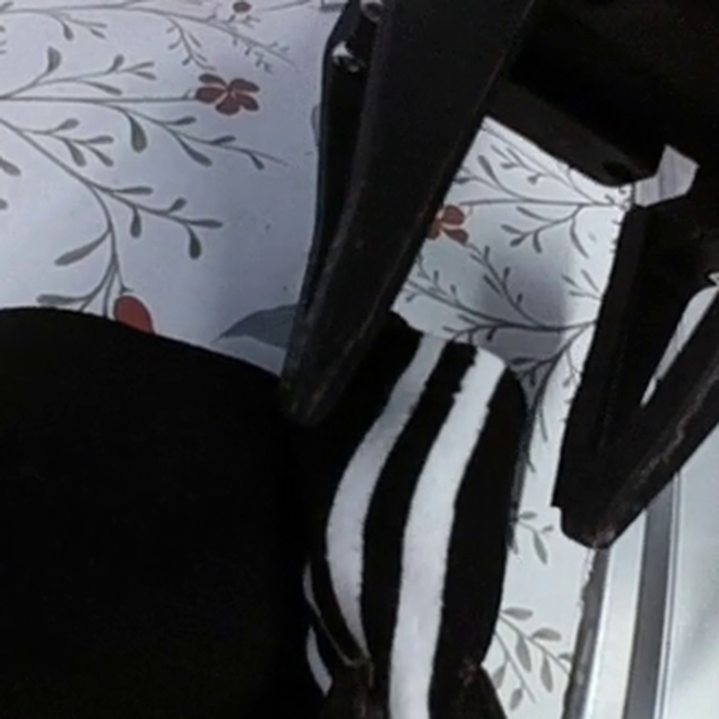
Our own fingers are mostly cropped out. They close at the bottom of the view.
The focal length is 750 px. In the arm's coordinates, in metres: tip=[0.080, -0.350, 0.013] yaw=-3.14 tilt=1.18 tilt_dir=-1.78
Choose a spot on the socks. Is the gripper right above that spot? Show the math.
Socks: at (49, 549)
Spot straight below the gripper: (365, 712)
Error right in the picture: about -0.052 m
Error up in the picture: about 0.014 m
Picture right, in the arm's axes = (cos(yaw), sin(yaw)) = (cos(-3.14), sin(-3.14)) = (-1.000, -0.002)
Picture up, in the arm's axes = (-sin(yaw), cos(yaw)) = (0.002, -1.000)
Move = error right * picture right + error up * picture up = -0.052 * (-1.000, -0.002) + 0.014 * (0.002, -1.000) = (0.052, -0.014) m
Goal = tip + move = (0.080, -0.350) + (0.052, -0.014) = (0.132, -0.364) m
Length of the move = sqrt(0.052^2 + (-0.014)^2) = 0.054 m
Lined up (within 0.02 m)? 0.054 >= 0.02, so no
